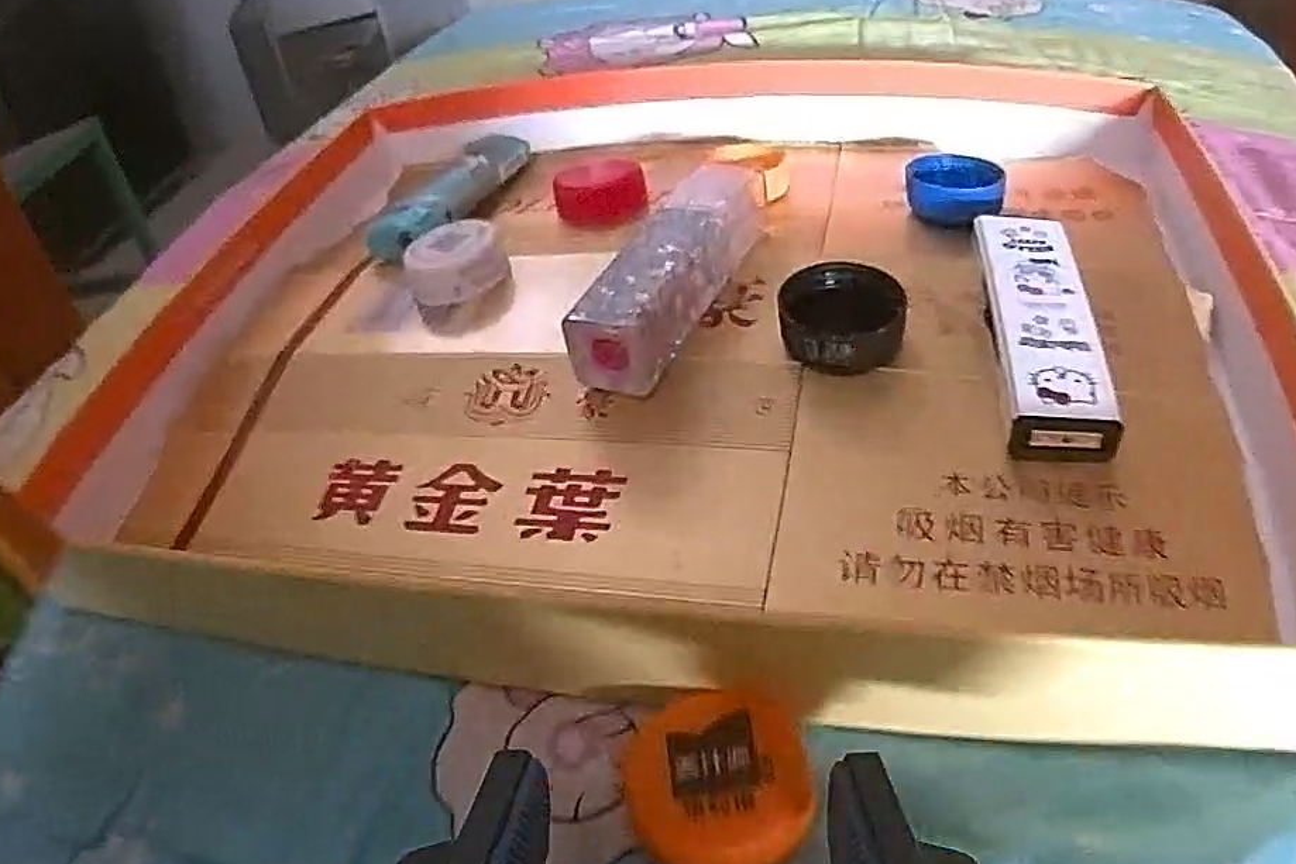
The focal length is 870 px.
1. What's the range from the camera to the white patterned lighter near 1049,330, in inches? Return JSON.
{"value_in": 7.2}
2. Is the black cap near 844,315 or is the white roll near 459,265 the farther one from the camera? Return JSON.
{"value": "white roll"}
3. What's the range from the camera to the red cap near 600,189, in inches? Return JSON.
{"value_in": 10.2}
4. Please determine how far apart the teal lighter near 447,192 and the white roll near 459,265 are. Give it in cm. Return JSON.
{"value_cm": 6.3}
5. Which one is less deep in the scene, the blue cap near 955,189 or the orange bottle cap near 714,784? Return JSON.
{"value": "orange bottle cap"}
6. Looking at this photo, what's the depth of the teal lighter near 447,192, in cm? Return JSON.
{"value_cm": 27.0}
